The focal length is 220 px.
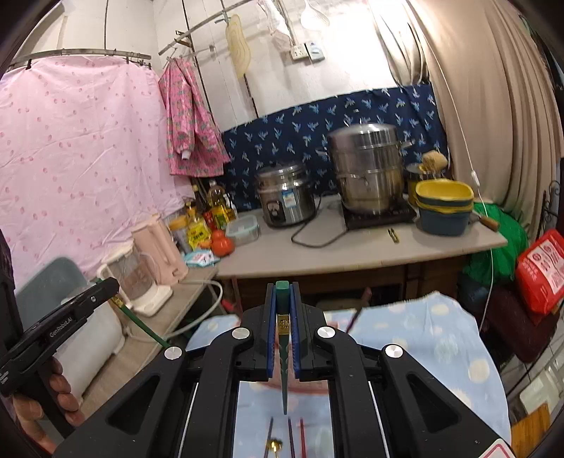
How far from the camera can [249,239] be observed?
935 millimetres

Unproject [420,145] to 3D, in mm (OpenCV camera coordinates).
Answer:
(655, -438, 828)

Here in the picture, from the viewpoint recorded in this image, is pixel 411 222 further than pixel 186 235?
No

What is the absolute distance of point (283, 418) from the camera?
0.974ft

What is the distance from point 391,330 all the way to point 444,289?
578 mm

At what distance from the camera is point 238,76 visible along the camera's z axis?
86.3 centimetres

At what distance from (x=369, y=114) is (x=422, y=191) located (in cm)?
49.3

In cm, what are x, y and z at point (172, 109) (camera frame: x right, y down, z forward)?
(-58.8, -67.5, 90.3)

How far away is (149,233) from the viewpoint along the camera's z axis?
25.12 inches

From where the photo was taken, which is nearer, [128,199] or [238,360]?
[238,360]

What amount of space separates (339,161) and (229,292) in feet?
2.33

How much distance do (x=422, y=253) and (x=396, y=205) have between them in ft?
0.86

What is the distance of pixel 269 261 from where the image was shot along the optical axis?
30.28 inches

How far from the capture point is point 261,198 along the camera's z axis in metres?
0.96

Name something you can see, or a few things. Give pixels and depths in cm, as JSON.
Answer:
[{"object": "blue cloth", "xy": [441, 335], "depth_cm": 31.8}]

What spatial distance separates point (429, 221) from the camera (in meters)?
0.61

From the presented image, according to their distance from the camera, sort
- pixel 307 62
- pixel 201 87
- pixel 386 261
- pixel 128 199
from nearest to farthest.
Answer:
pixel 386 261 → pixel 128 199 → pixel 307 62 → pixel 201 87

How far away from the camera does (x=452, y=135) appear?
0.68 m
